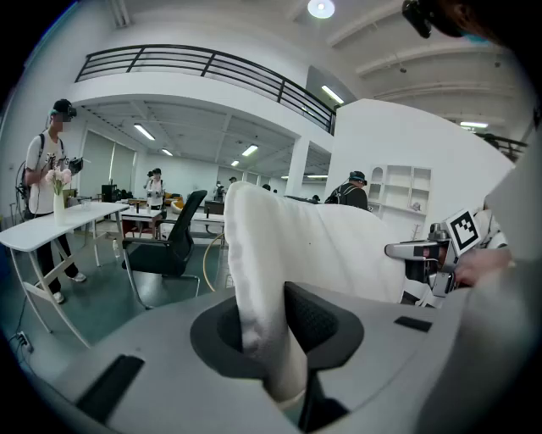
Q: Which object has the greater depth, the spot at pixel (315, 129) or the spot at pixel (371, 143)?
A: the spot at pixel (315, 129)
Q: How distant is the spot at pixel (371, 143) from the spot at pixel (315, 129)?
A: 1.21 m
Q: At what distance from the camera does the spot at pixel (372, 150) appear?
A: 1.83 m
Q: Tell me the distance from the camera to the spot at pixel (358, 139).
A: 2.08 m
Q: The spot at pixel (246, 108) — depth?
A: 1.75 m
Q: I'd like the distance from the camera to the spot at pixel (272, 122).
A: 2.01 m
